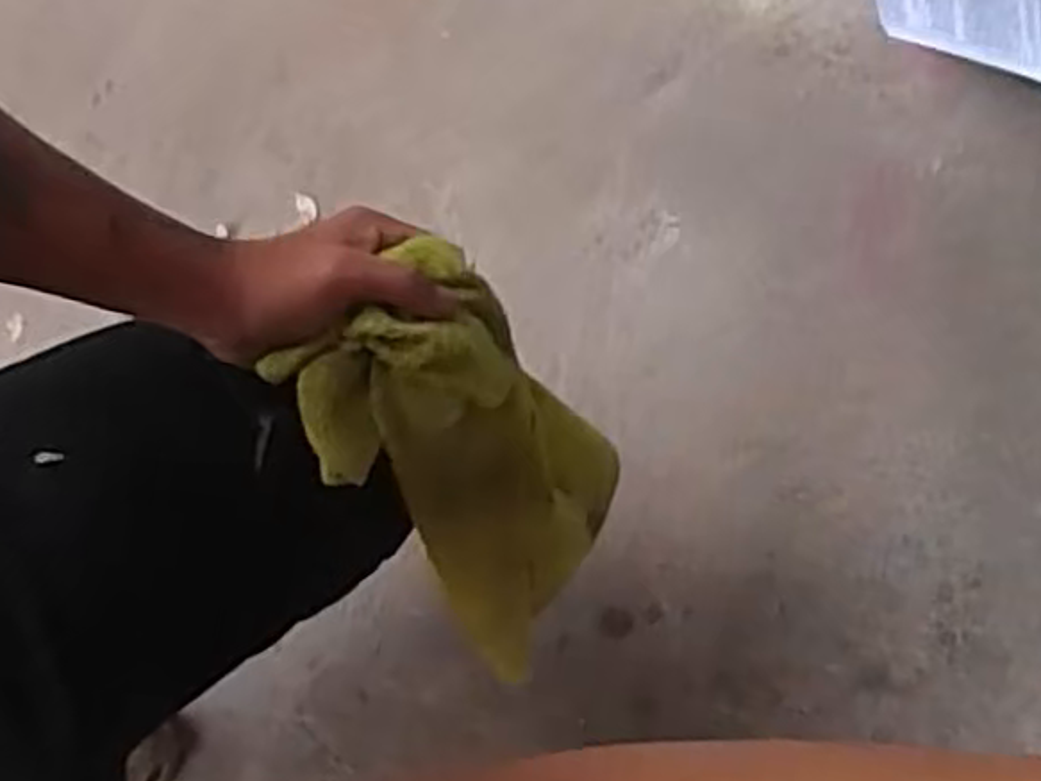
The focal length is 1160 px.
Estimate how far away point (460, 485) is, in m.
0.592
